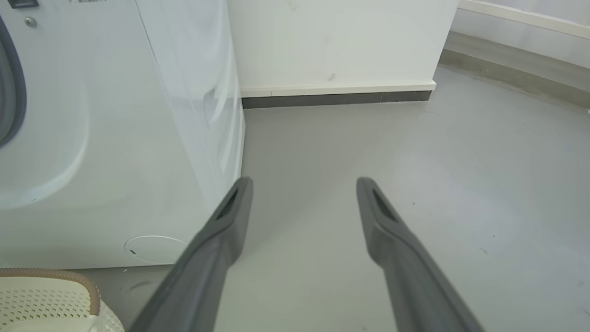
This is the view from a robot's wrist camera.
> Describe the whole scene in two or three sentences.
Two grey gripper fingers reach out over a smooth grey floor, with nothing held between them. On the left is a white front-loading machine with a dark round door edge, and part of a cream perforated basket with a tan rim sits in the lower left corner. A white wall with a dark strip along its base stands behind.
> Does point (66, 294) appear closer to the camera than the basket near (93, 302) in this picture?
no
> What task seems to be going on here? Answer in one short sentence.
It looks like a laundry task, though the gripper isn't holding anything yet.
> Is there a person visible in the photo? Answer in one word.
No
